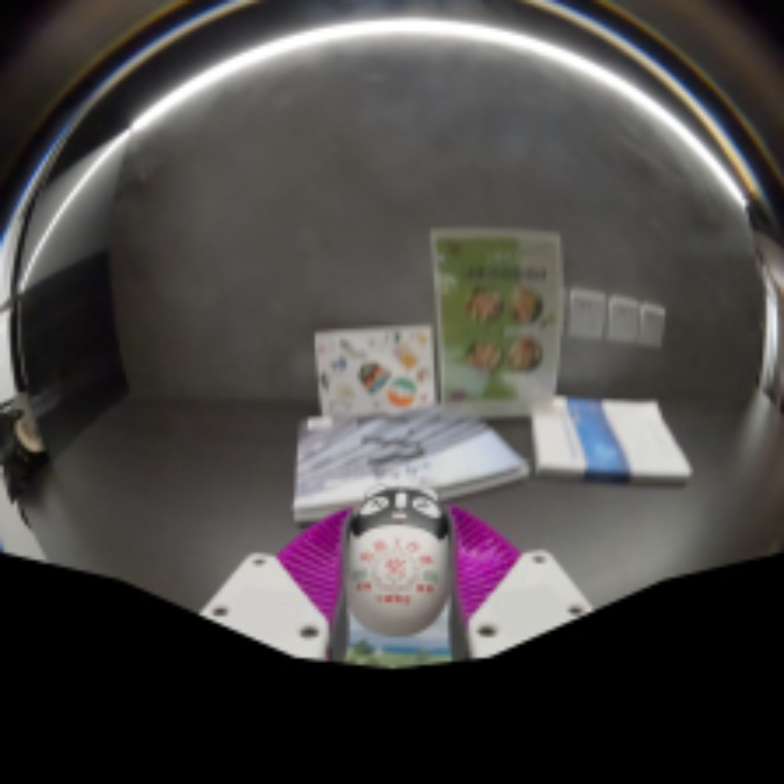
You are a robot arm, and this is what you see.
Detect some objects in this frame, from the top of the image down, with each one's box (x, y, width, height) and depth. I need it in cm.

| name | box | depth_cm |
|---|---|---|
| white wall switch | [567, 290, 39, 50] | 50.1 |
| white wall switch | [606, 294, 34, 49] | 49.5 |
| white patterned card | [315, 326, 123, 90] | 54.8 |
| white and blue book | [532, 399, 161, 84] | 41.2 |
| gray magazine | [294, 410, 234, 112] | 41.3 |

